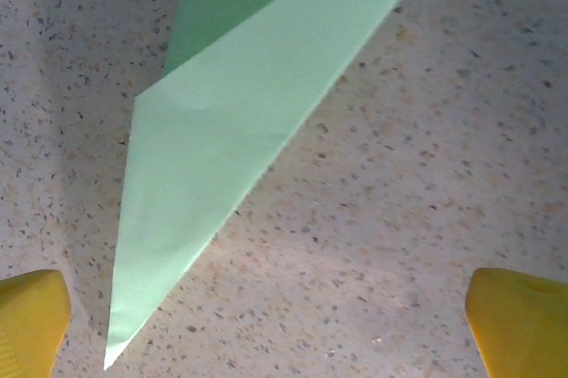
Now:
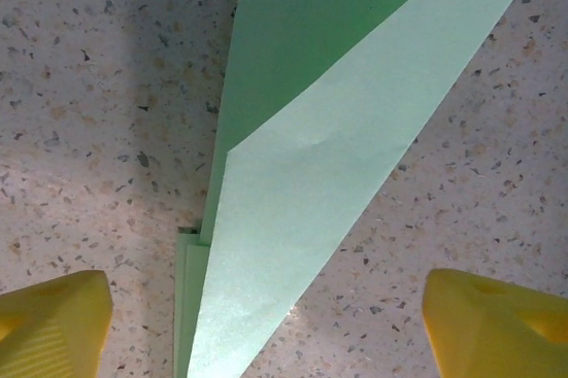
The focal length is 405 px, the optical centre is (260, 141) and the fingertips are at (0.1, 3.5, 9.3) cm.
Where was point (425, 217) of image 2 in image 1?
[356, 195]
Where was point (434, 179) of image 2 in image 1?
[353, 161]
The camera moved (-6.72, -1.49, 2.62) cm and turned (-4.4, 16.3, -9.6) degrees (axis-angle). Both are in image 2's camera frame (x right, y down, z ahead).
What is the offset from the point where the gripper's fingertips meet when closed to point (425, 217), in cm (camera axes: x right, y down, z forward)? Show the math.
In image 1: (356, 195)
Lens distortion: small
Without the rotation = (356, 195) rotated by (4.4, -16.3, 9.6) degrees = (232, 168)
Shift in x = 232 − 425 = -193 px
Pixels from centre = 232 − 260 = -28 px
Depth = (focal length × move right − pixels from centre × move ahead) ÷ shift = (405 × (-6.72) − (-28) × 2.62) ÷ (-193) = (-2721.6 − (-73.36)) ÷ (-193) = -2648.24 ÷ (-193) = 13.7 cm
Right of the camera = (x − centre x) × depth ÷ focal length = (425 − 260) × 13.7 ÷ 405 = 5.6 cm
Down from the camera = (y − centre y) × depth ÷ focal length = (217 − 141) × 13.7 ÷ 405 = 2.6 cm
From the fingertips = (right, down, depth) − fingertips = (5.6, 2.6, 13.7) − (0.1, 3.5, 9.3) = (5.5, -0.9, 4.4) cm
Would the fingertips close on that exact spot? no
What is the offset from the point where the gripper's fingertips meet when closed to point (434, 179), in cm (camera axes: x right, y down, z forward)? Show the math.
In image 1: (353, 161)
Lens distortion: small
Without the rotation = (353, 161) rotated by (4.4, -16.3, 9.6) degrees = (235, 135)
Shift in x = 235 − 434 = -199 px
Pixels from centre = 235 − 260 = -25 px
Depth = (focal length × move right − pixels from centre × move ahead) ÷ shift = (405 × (-6.72) − (-25) × 2.62) ÷ (-199) = (-2721.6 − (-65.5)) ÷ (-199) = -2656.1 ÷ (-199) = 13.3 cm
Right of the camera = (x − centre x) × depth ÷ focal length = (434 − 260) × 13.3 ÷ 405 = 5.7 cm
Down from the camera = (y − centre y) × depth ÷ focal length = (179 − 141) × 13.3 ÷ 405 = 1.2 cm
From the fingertips = (right, down, depth) − fingertips = (5.7, 1.2, 13.3) − (0.1, 3.5, 9.3) = (5.6, -2.3, 4.0) cm
Would the fingertips close on that exact spot? no
